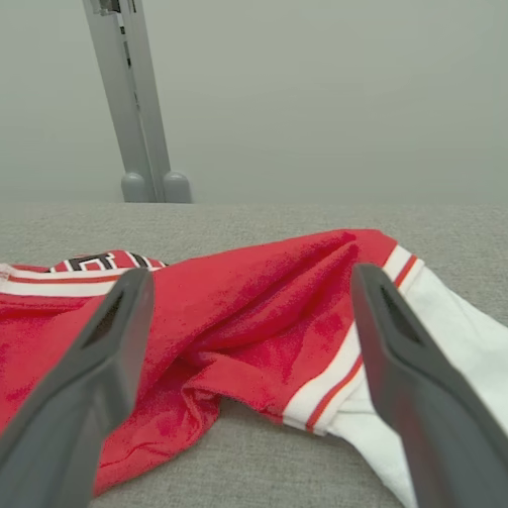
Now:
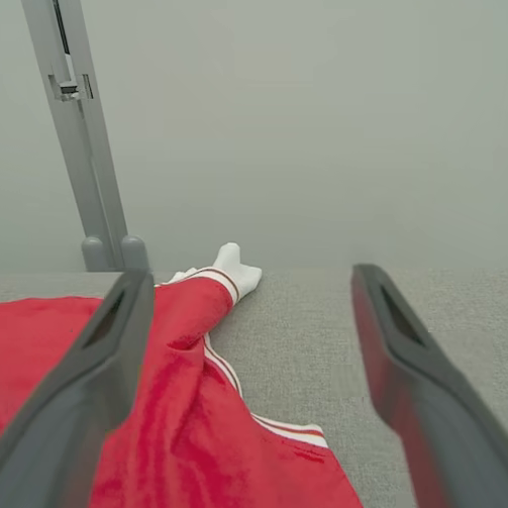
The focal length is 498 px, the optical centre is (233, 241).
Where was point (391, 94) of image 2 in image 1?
[481, 8]
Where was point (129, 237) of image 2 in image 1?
[172, 174]
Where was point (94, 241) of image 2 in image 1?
[134, 178]
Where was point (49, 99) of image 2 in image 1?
[88, 13]
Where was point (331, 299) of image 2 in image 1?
[422, 235]
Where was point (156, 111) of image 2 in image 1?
[205, 28]
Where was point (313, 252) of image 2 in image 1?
[374, 196]
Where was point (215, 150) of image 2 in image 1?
[270, 76]
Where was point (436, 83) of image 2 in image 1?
out of view
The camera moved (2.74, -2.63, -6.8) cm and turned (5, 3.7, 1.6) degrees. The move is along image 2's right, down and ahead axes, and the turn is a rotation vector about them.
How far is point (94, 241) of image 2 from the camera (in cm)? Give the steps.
In image 1: (134, 178)
Lens distortion: small
With the camera's turn undone = (134, 178) rotated by (-5, -3.7, -1.6) degrees = (100, 224)
Parallax in y = 224 - 241 = -17 px
Pixels from centre = 224 - 241 = -17 px
Depth = (focal length · move down - pixels from centre · move ahead) / parallax = (498 · (-2.63) - (-17) · (-6.8)) / (-17) = (-1309.74 - 115.6) / (-17) = -1425.34 / (-17) = 83.8 cm
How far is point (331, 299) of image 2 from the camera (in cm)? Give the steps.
In image 1: (422, 235)
Lens distortion: small
With the camera's turn undone = (422, 235) rotated by (-5, -3.7, -1.6) degrees = (387, 273)
Parallax in x = 387 - 331 = 56 px
Pixels from centre = 387 - 233 = 154 px
Depth = (focal length · move right - pixels from centre · move ahead) / parallax = (498 · 2.74 - 154 · (-6.8)) / 56 = (1364.52 - (-1047.2)) / 56 = 2411.72 / 56 = 43.1 cm
